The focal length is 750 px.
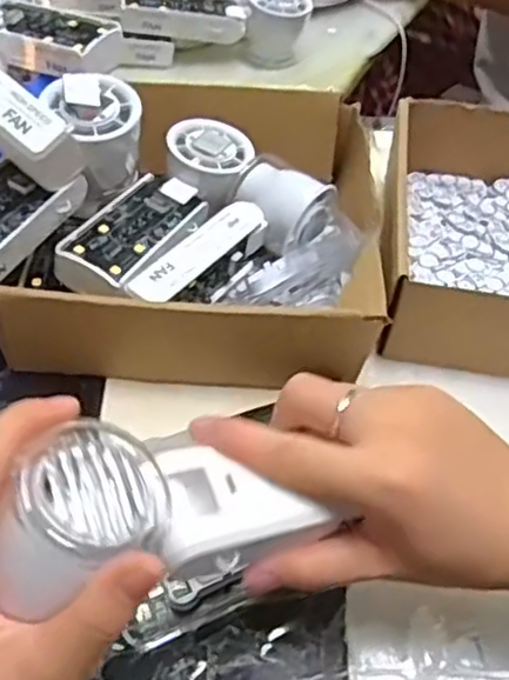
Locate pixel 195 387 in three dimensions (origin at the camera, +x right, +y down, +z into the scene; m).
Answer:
(-0.034, 0.027, 0.438)

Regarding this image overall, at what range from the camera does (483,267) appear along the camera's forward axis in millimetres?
493

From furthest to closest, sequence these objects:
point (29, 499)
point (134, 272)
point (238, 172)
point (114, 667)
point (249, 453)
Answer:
1. point (238, 172)
2. point (134, 272)
3. point (114, 667)
4. point (249, 453)
5. point (29, 499)

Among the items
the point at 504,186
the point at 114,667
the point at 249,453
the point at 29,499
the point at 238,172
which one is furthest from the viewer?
the point at 504,186

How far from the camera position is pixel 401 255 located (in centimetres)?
40.4

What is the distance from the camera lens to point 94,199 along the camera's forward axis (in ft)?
1.529

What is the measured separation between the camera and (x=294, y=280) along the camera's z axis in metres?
0.450

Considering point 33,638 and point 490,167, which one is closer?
point 33,638

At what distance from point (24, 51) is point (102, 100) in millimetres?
98

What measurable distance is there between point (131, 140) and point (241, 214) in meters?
0.081

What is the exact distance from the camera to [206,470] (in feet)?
0.949

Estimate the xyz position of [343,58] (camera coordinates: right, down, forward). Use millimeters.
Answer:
(85, -267, 696)

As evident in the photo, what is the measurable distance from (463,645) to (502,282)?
233 millimetres

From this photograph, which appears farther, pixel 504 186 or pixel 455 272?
pixel 504 186

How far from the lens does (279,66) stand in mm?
702

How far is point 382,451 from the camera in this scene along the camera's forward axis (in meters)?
0.284

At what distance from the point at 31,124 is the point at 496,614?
326mm

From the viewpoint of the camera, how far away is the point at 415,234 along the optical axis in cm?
51.2

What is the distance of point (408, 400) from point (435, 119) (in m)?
0.284

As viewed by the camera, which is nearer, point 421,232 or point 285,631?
point 285,631

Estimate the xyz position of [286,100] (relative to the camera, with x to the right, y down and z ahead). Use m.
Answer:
(0.022, -0.170, 0.523)

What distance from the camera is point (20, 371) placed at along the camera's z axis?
1.428 ft

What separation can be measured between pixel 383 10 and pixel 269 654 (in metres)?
0.664
